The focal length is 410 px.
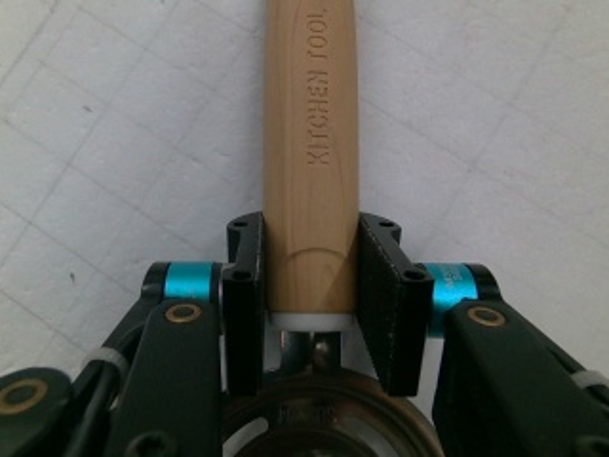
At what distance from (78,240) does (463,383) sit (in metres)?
0.10

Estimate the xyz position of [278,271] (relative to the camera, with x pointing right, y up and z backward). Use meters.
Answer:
(-0.006, -0.009, -0.086)

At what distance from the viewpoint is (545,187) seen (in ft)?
0.38

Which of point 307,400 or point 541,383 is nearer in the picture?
point 541,383

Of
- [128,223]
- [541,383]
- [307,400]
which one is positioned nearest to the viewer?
[541,383]

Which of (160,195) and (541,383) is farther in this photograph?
(160,195)

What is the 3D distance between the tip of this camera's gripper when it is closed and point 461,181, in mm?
47

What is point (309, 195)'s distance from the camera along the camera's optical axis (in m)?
0.09

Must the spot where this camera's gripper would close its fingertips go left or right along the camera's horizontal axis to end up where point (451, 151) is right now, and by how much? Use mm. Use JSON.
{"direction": "right", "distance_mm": 40}

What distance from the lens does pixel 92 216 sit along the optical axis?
0.11 metres

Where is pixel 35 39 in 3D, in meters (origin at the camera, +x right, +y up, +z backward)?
(-0.078, 0.055, -0.113)

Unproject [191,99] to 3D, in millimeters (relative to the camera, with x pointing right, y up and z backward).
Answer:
(-32, 36, -113)

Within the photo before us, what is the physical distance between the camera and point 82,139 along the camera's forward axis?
0.364 ft

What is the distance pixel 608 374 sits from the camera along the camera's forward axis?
11.2 centimetres

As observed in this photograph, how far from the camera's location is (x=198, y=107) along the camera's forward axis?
0.372ft

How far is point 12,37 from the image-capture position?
11.3 centimetres

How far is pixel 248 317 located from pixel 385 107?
0.07 meters

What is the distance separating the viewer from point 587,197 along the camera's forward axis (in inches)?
4.58

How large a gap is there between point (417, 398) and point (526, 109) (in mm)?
82

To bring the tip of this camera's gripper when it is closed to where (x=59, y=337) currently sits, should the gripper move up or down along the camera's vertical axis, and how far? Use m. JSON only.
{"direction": "down", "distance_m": 0.022}

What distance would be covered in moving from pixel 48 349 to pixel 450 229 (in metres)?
0.11

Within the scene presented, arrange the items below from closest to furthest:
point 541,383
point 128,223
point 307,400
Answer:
point 541,383 < point 307,400 < point 128,223

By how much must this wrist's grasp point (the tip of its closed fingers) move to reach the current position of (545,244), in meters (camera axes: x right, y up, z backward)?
(0.063, 0.003, -0.001)

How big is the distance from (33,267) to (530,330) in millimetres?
116

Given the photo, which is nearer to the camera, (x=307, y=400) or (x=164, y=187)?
(x=307, y=400)

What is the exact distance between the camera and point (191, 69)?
0.11 metres

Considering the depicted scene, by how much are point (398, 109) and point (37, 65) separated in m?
0.10
